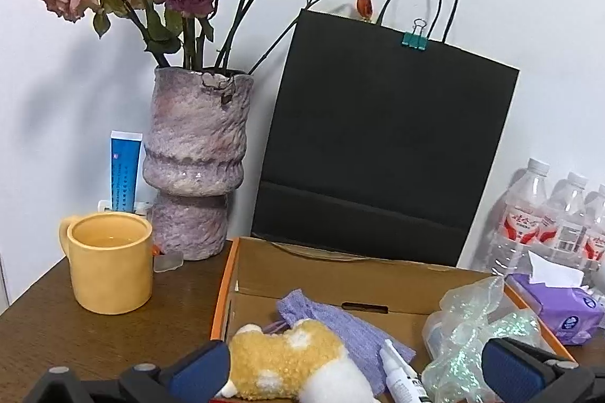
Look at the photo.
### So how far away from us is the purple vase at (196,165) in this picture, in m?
Around 0.427 metres.

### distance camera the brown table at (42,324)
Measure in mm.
Estimated at 300 millimetres.

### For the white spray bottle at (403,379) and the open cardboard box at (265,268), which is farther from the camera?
It's the open cardboard box.

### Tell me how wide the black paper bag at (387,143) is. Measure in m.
Close to 0.256 metres.

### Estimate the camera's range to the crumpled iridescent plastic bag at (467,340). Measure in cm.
It's about 33.6 centimetres away.

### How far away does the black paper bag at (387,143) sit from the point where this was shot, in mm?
428 millimetres from the camera.

